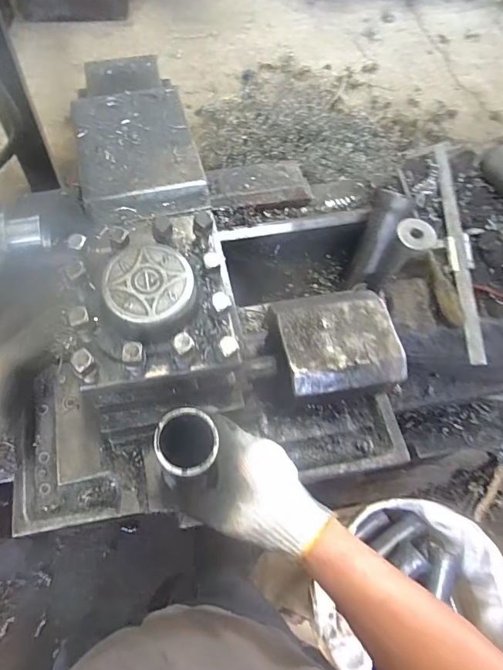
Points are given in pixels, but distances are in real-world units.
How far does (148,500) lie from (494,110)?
7.550 ft

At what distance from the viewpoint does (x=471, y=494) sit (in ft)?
4.725

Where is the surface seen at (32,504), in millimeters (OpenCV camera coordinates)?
(-258, 196, 496)

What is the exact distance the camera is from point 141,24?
82.29 inches

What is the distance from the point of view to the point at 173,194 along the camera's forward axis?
62.9cm

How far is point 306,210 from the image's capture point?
0.737 m

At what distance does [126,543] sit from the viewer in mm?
1261

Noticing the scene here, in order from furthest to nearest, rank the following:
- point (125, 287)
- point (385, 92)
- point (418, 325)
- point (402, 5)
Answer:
point (402, 5), point (385, 92), point (418, 325), point (125, 287)

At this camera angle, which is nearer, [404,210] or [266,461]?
[266,461]

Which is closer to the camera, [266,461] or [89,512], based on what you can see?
[266,461]

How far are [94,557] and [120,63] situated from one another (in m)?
1.246

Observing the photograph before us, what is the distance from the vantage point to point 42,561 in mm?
1191

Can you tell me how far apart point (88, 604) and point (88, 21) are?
2497mm

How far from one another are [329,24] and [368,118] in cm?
72.4

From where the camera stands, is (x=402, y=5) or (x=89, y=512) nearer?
(x=89, y=512)

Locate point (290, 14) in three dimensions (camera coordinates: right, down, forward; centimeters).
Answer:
(18.6, -163.7, 216.7)

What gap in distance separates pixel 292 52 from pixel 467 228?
1.845 metres

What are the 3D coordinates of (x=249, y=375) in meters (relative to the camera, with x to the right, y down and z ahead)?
(-0.007, 0.045, 0.522)

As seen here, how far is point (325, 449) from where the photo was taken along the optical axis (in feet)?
1.885

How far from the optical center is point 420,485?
1428 mm

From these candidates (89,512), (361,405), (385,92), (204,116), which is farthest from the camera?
(385,92)

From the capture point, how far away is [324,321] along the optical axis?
524 mm

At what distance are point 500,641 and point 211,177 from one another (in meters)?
0.928
